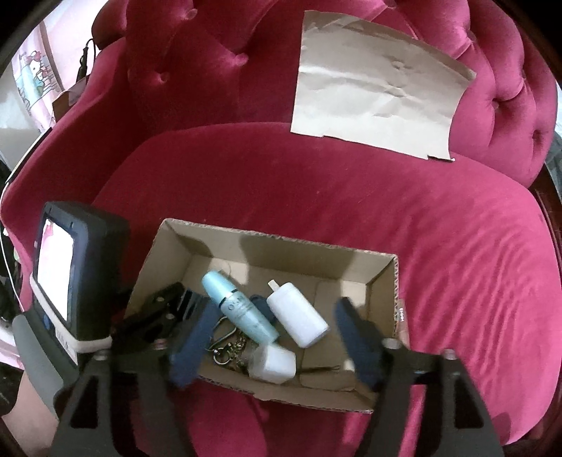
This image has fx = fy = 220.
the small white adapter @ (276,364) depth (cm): 15.5
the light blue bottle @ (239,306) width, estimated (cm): 2.6
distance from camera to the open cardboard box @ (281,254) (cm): 18.7
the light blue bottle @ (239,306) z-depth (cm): 18.0
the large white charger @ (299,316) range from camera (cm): 15.7
